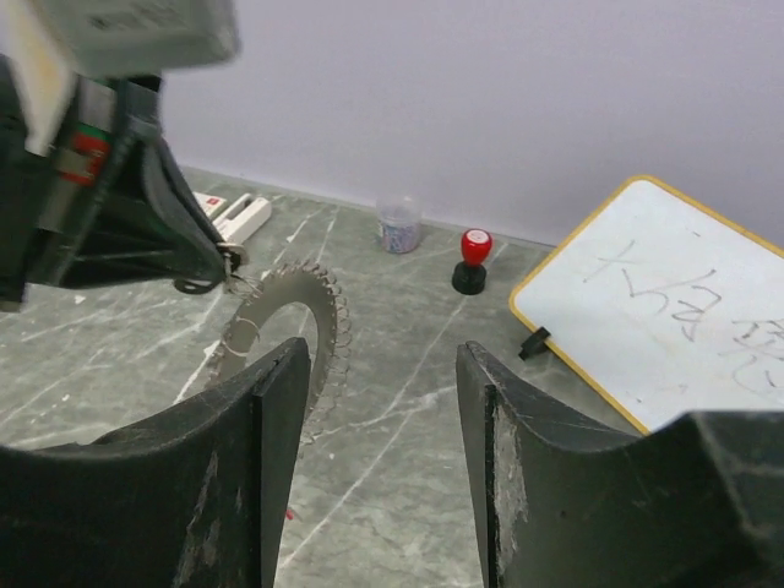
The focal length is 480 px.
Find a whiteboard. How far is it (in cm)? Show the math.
Position in the image: (659, 299)
Endpoints: (605, 396), (755, 235)
Apparent size = √((755 − 605)² + (396 − 235)²) = 220 px
Physical size ≈ 21.2 cm
Distance = focal length × physical size ÷ apparent size = 480 × 21.2 ÷ 220 = 46.3 cm
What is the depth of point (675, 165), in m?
0.55
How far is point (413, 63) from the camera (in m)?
0.56
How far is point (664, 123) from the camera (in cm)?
52.7
